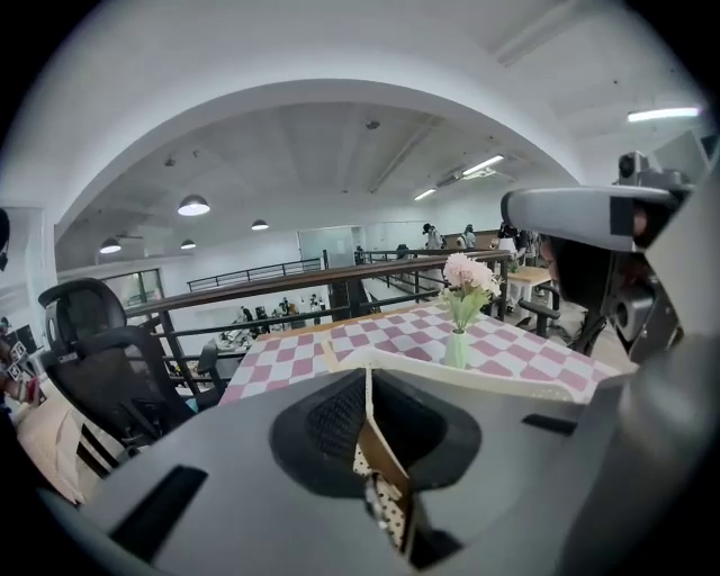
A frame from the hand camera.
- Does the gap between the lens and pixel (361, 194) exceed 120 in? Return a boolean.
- true
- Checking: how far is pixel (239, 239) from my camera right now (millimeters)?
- 5177 mm
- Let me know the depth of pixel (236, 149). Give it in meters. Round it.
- 2.38 m
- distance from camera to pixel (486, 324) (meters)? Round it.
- 0.62 m
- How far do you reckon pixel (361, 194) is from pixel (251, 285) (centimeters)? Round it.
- 612 cm
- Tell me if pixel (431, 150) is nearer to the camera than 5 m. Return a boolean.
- true
